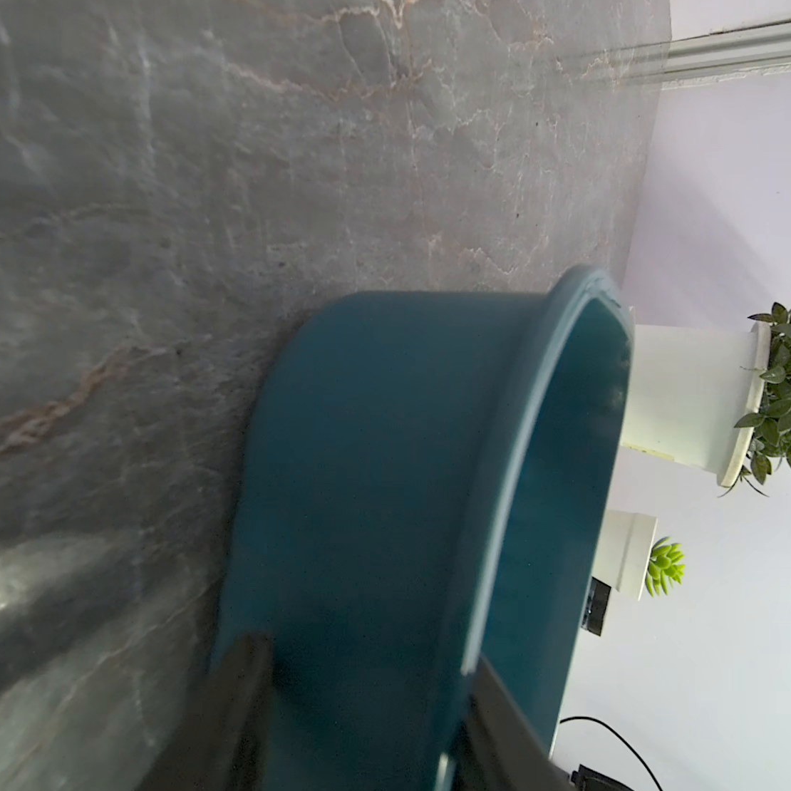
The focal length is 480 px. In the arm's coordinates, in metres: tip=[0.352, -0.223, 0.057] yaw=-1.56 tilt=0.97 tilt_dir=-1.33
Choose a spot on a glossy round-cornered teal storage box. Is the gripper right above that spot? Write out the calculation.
Glossy round-cornered teal storage box: pixel (432, 440)
Spot straight below the gripper: (230, 591)
Gap right in the picture: about 0.010 m
Gap up in the picture: about 0.043 m
Picture right, in the arm's axes = (cos(yaw), sin(yaw)) = (cos(-1.56), sin(-1.56)) = (0.011, -1.000)
Picture up, in the arm's axes = (-sin(yaw), cos(yaw)) = (1.000, 0.011)
Move = gap right * picture right + gap up * picture up = 0.010 * (0.011, -1.000) + 0.043 * (1.000, 0.011) = (0.043, -0.010) m
Target = tip + move = (0.352, -0.223) + (0.043, -0.010) = (0.395, -0.233) m
Distance to move = sqrt(0.043^2 + (-0.010)^2) = 0.044 m
Lined up (within 0.02 m)? 0.044 >= 0.02, so no
